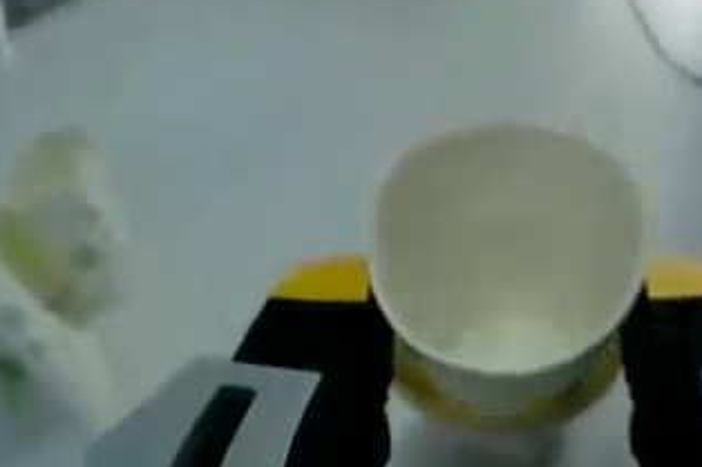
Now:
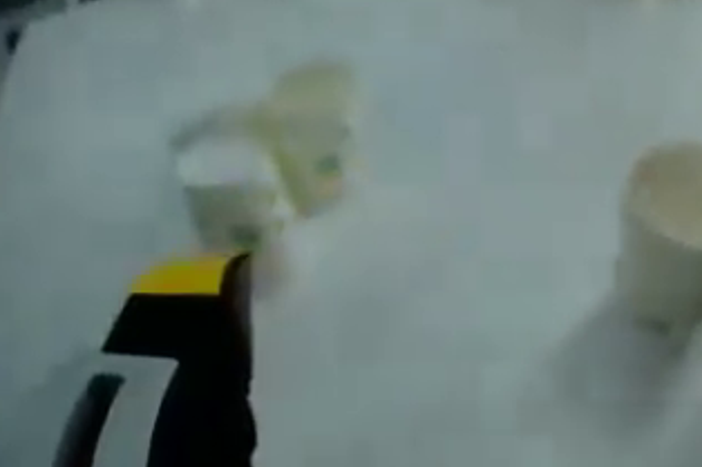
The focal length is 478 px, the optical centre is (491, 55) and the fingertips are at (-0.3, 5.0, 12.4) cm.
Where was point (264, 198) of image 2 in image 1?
[5, 324]
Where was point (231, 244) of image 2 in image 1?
[3, 380]
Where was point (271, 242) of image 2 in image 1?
[35, 372]
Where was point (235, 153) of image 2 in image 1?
out of view
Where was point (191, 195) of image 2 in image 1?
out of view
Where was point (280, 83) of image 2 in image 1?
[19, 167]
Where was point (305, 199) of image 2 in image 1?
[72, 304]
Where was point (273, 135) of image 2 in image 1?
[10, 237]
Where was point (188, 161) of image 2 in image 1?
out of view
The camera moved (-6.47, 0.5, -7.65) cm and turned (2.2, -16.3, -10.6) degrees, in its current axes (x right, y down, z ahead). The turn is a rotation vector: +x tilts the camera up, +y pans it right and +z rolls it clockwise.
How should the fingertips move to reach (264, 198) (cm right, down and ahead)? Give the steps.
Same point in image 1: (5, 324)
Lens distortion: too large to triangulate
Depth by eye: about 21.8 cm
Right of the camera: about -11.7 cm
Down from the camera: about 7.3 cm
Offset = (right, down, depth) - fingertips = (-11.7, 7.3, 21.8) - (-0.3, 5.0, 12.4) = (-11.4, 2.3, 9.4) cm
Between the fingers? no
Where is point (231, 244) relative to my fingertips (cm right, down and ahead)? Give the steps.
Same point in image 1: (3, 380)
Lens distortion: too large to triangulate
Depth by eye: about 20.9 cm
Right of the camera: about -13.6 cm
Down from the camera: about 9.9 cm
Offset = (right, down, depth) - fingertips = (-13.6, 9.9, 20.9) - (-0.3, 5.0, 12.4) = (-13.3, 4.9, 8.5) cm
Between the fingers? no
